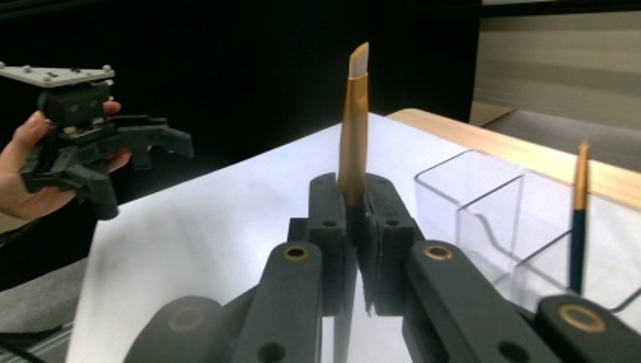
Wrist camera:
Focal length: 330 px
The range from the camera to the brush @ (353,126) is 0.088 m.
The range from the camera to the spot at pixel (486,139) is 0.502 m.
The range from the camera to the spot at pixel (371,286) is 0.082 m.
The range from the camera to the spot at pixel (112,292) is 0.344 m.
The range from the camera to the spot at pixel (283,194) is 0.444 m.
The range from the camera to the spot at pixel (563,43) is 1.233 m.
